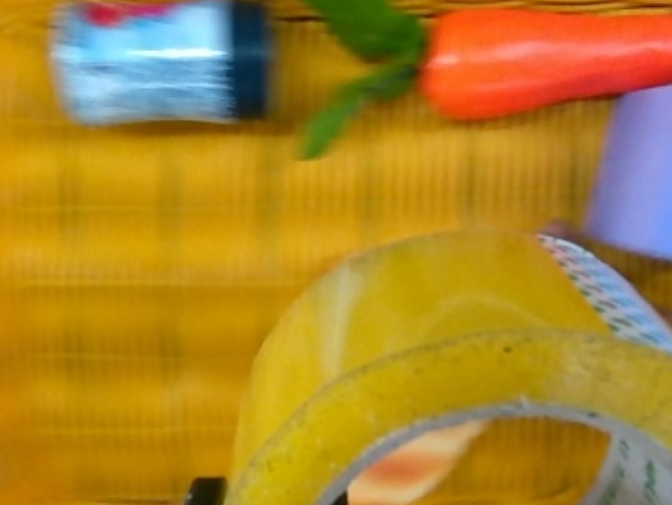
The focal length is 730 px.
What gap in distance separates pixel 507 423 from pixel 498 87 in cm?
15.1

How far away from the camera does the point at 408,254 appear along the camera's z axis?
0.148 meters

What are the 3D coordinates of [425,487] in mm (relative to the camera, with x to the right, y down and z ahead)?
(38, 100, 309)

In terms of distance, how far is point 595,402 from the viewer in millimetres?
117

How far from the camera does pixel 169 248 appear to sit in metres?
0.324

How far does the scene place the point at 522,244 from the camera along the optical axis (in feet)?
0.479

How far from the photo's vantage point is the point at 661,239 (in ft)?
0.880

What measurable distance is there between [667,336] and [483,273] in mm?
33

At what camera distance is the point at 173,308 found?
1.077 feet

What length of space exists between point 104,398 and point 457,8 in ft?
0.768

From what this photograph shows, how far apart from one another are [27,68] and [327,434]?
0.259m

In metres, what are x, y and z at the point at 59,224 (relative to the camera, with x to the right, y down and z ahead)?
(-0.124, -0.013, 0.322)

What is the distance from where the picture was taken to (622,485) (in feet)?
0.565

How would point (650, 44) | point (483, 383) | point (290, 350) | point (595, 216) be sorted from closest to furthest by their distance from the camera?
point (483, 383) < point (290, 350) < point (650, 44) < point (595, 216)

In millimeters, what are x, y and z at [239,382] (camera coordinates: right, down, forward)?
(-45, 60, 333)

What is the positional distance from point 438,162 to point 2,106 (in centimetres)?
19.1

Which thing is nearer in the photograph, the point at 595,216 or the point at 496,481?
the point at 595,216

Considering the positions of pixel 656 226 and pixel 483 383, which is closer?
pixel 483 383

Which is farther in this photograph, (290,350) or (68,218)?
(68,218)

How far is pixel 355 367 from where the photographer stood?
118mm

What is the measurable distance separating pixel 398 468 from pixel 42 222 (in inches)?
7.46

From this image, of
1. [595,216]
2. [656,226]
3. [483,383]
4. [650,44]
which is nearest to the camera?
[483,383]

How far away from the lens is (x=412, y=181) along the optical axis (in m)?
0.322
